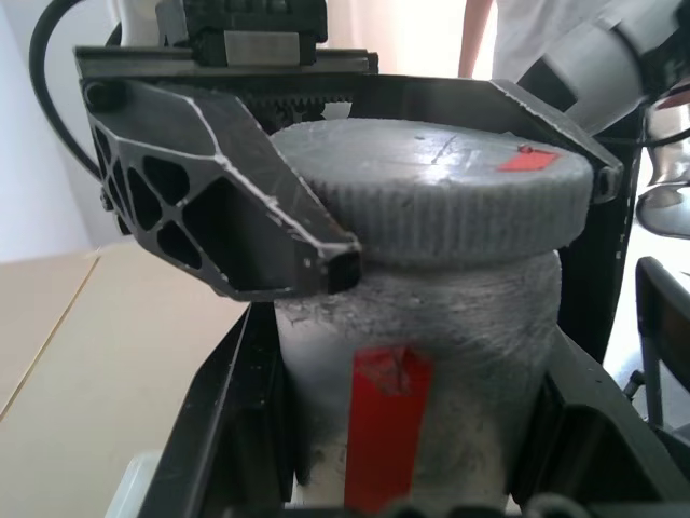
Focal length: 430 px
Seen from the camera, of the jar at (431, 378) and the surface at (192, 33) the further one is the surface at (192, 33).
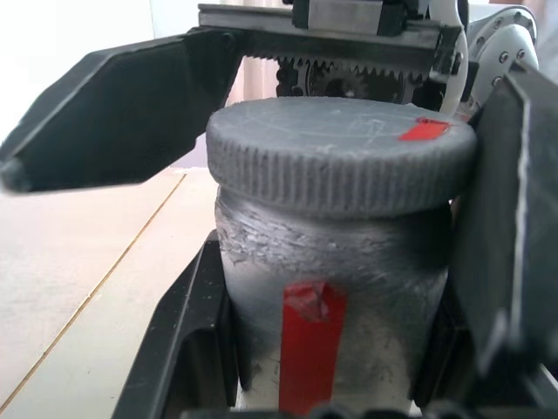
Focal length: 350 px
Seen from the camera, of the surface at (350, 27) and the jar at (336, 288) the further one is the surface at (350, 27).
